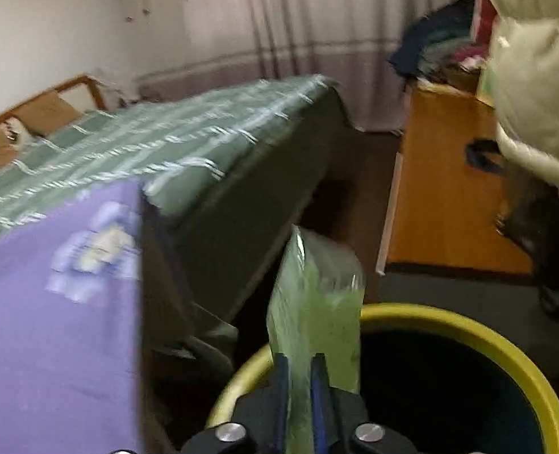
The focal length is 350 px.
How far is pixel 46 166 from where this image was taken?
1719 mm

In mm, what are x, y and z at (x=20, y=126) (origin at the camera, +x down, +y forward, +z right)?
(-829, 1998, -1913)

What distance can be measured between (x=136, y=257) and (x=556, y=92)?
0.35 metres

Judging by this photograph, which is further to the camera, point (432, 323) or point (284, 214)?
point (284, 214)

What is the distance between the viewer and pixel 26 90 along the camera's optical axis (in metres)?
2.07

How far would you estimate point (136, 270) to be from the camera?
0.27 meters

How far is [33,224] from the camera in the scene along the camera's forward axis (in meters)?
0.38

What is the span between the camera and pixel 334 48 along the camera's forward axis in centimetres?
246.5

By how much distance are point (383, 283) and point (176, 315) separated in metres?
0.34

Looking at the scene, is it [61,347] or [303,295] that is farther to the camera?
[61,347]

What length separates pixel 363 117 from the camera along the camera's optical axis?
2632 mm

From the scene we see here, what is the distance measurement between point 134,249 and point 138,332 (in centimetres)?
10.3

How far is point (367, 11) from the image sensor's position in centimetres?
222.5

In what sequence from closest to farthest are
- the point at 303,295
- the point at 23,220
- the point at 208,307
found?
the point at 303,295, the point at 208,307, the point at 23,220

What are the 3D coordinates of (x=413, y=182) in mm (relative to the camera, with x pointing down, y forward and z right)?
(-98, 687, 275)

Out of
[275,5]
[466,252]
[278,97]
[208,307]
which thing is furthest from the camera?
[275,5]

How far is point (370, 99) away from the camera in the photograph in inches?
100.33

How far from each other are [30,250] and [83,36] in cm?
315.9

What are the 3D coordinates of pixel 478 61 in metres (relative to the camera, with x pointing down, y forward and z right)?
(-0.833, 1.342, 0.923)

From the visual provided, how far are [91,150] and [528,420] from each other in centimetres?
194.9

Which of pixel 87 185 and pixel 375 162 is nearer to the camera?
pixel 87 185

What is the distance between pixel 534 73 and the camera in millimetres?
184

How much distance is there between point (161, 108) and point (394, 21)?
178.1 centimetres
